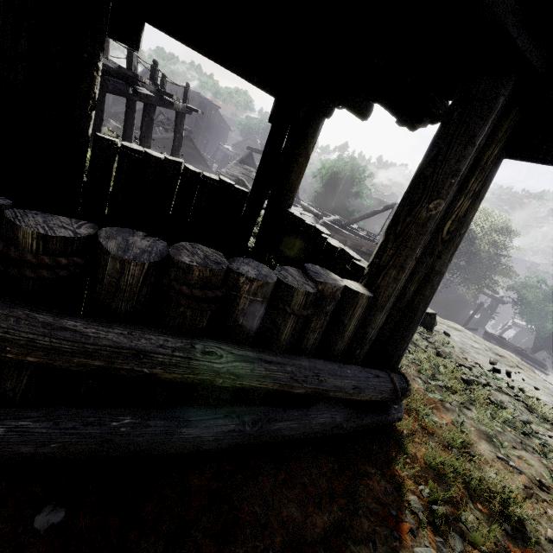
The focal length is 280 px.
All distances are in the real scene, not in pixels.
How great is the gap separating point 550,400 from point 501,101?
233 inches

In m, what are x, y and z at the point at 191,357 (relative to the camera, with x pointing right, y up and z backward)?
(-0.40, -0.38, -1.30)

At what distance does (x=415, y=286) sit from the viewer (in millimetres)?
2172

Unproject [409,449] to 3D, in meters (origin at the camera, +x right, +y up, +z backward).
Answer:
(1.09, -1.42, -2.27)

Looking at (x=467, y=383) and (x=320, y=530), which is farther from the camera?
(x=467, y=383)

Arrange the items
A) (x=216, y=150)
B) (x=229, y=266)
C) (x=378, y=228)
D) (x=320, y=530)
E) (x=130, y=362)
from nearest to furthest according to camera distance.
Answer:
(x=130, y=362) → (x=229, y=266) → (x=320, y=530) → (x=378, y=228) → (x=216, y=150)

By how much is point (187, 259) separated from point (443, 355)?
4.87 meters

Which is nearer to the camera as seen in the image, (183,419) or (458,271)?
(183,419)

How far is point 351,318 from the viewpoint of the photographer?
1.86 meters

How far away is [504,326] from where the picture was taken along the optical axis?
41.6m

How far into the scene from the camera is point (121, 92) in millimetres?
8109

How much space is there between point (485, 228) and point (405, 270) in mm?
32575

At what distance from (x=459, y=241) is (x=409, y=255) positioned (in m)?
0.50

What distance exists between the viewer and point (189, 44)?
3623 mm

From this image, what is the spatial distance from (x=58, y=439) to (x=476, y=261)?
35149mm

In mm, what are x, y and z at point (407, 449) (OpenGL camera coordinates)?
(1084, -1434, -2289)

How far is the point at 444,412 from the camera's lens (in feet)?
10.1

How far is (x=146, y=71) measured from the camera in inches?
1844

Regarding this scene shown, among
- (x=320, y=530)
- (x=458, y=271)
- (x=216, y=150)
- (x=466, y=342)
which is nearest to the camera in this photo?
(x=320, y=530)

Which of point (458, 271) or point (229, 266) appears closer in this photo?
point (229, 266)

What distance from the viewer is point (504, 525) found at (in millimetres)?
2010

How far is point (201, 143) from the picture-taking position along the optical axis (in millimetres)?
56781

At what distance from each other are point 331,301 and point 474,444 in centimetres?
248
